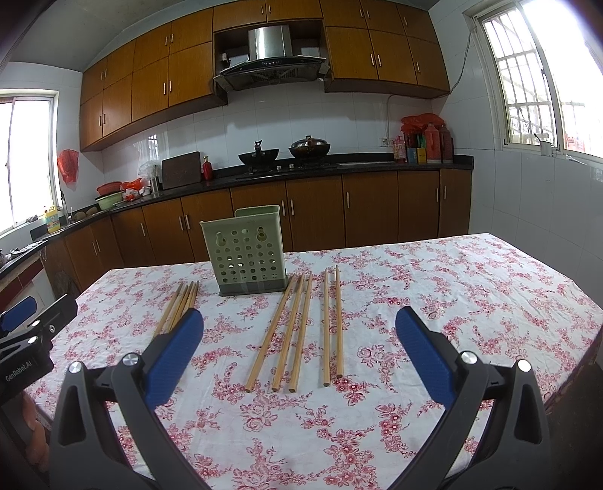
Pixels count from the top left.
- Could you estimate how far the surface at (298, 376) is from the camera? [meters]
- 0.220 meters
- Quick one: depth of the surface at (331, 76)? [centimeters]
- 137.7 centimeters
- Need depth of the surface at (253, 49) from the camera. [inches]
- 50.3 inches
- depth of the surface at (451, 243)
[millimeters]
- 505 millimeters
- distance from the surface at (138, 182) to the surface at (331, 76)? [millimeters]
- 1949 millimeters
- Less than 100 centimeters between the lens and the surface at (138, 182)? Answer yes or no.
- No
